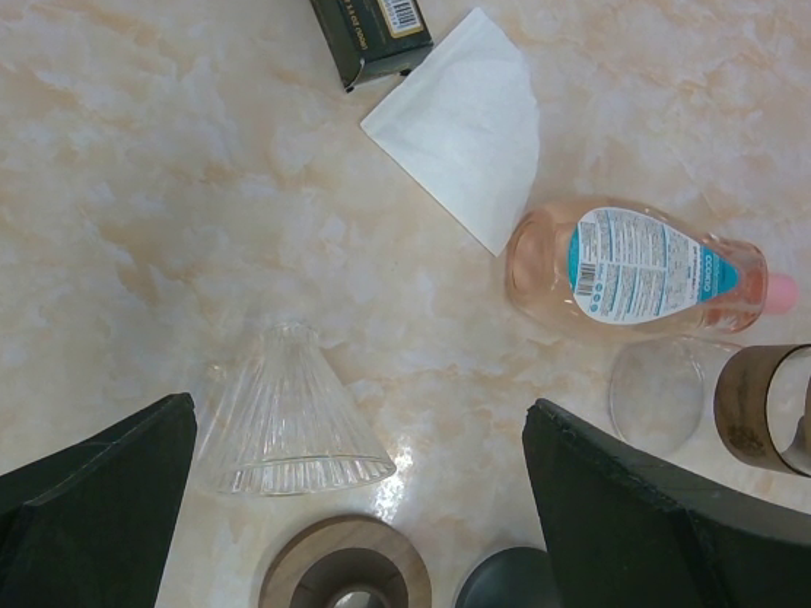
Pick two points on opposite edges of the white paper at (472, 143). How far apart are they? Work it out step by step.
True size ≈ 9.7 cm
Endpoints: (428, 190), (530, 83)
Size in the image = sqrt((530 - 428)^2 + (190 - 83)^2) = 148 px
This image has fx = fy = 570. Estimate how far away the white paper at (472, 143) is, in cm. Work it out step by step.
Depth = focal length * true size / size in the image = 570 * 9.7 / 148 = 37.4 cm
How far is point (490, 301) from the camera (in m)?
0.363
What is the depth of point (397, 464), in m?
0.342
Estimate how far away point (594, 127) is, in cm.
38.9
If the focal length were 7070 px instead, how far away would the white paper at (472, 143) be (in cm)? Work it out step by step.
Depth = focal length * true size / size in the image = 7070 * 9.7 / 148 = 463.4 cm
